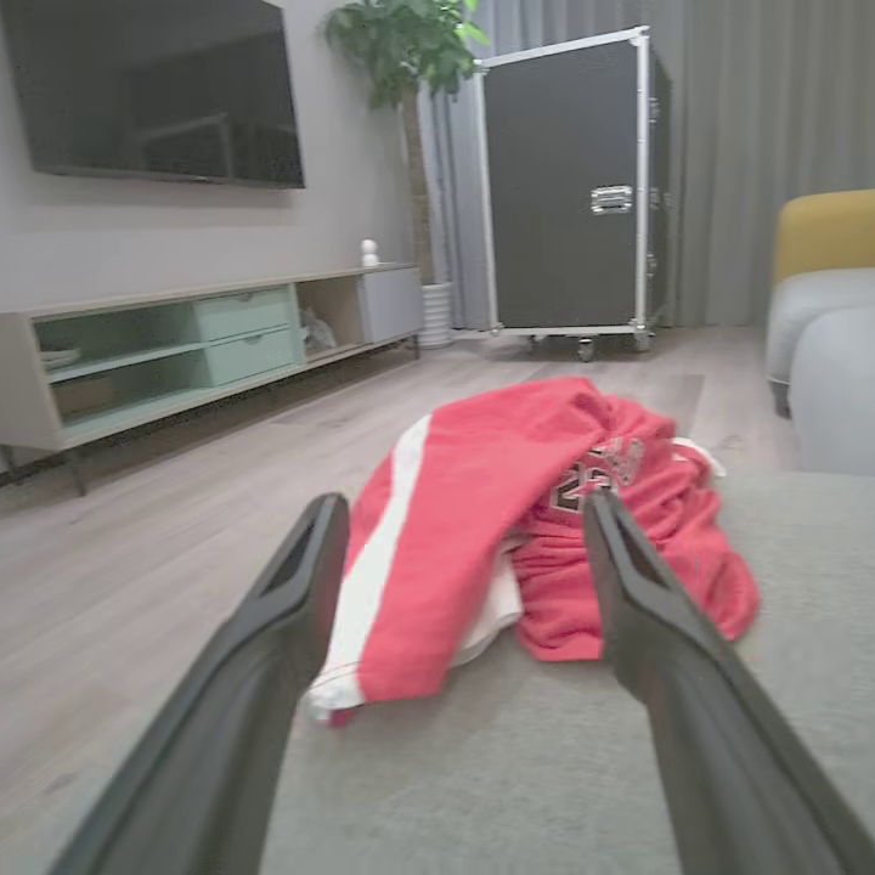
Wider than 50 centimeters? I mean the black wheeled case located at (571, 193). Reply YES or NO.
YES

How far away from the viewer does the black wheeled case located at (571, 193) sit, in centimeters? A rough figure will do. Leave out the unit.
255

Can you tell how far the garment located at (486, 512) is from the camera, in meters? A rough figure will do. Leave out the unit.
0.30

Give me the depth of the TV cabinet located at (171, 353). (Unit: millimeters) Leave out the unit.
1880

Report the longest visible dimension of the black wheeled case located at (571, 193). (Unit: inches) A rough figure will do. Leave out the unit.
47

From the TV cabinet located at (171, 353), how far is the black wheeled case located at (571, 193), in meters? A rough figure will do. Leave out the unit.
1.75

